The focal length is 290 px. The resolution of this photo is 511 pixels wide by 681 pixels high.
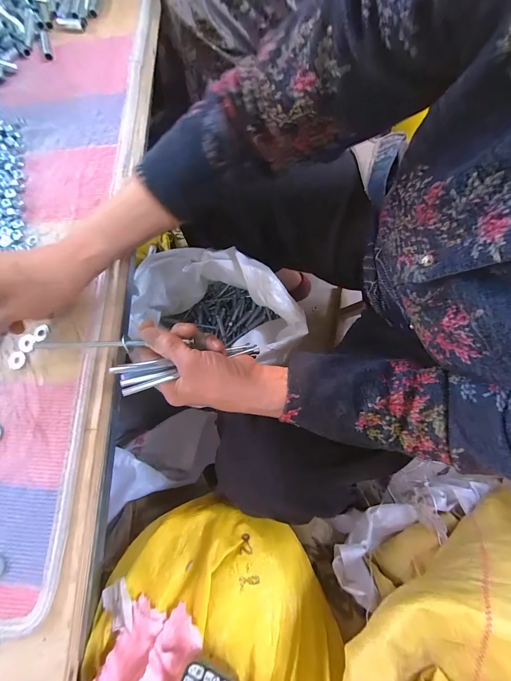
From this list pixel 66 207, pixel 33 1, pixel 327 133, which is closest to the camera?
pixel 327 133

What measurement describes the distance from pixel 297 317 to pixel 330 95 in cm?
27.6

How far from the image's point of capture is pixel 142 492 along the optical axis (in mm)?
450

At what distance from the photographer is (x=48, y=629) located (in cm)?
26.1

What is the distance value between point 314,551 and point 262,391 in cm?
30.2

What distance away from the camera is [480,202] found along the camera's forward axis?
18.6cm

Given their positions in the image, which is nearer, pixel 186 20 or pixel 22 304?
pixel 22 304

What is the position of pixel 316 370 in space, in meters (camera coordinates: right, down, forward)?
(0.063, 0.030, 0.293)

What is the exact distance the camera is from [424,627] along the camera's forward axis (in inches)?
10.29

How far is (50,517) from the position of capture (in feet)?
0.927

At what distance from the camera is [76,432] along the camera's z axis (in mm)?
290

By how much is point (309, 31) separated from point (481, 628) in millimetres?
485

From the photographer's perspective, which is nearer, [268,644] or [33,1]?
[268,644]

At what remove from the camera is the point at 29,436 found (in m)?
0.298

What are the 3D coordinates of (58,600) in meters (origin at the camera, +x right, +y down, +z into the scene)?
(-0.181, 0.238, 0.263)

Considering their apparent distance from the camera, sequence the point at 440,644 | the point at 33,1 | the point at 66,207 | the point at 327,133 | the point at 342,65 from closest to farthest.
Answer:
the point at 342,65 → the point at 327,133 → the point at 440,644 → the point at 66,207 → the point at 33,1

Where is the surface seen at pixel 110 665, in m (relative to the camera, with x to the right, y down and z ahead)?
(-0.153, 0.344, 0.304)

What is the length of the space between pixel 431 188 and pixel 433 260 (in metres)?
0.052

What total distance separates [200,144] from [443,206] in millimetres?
203

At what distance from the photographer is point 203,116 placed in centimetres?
24.7

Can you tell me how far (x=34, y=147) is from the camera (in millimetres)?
389

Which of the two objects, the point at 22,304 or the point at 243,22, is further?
the point at 243,22

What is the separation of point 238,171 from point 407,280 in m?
0.185
